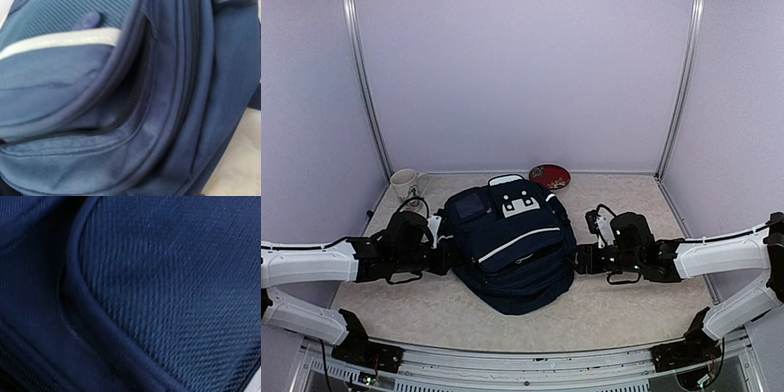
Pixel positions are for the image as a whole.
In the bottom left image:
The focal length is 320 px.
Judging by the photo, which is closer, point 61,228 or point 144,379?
point 144,379

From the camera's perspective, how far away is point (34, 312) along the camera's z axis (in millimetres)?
129

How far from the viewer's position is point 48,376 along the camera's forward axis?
0.422 ft

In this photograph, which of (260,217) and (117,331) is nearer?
(117,331)

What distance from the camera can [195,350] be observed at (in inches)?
4.59

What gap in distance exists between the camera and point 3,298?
12.6 cm

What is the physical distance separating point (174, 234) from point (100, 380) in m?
0.068

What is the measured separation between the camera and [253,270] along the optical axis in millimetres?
131

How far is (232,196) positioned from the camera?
0.142 metres

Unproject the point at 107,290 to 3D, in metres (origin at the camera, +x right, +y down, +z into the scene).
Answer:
(-0.008, -0.001, 0.114)

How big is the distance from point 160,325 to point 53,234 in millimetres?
62

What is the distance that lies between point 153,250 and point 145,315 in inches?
1.05

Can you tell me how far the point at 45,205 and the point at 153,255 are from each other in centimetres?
4.9

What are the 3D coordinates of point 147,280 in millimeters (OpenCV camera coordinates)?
(6, -5, 120)

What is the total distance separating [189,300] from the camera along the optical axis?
122 millimetres

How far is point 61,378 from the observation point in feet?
0.422

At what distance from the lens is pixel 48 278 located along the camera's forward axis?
0.133 metres

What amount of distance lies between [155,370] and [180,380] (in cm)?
1.0

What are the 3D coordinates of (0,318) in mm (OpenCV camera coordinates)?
(-53, 10, 125)
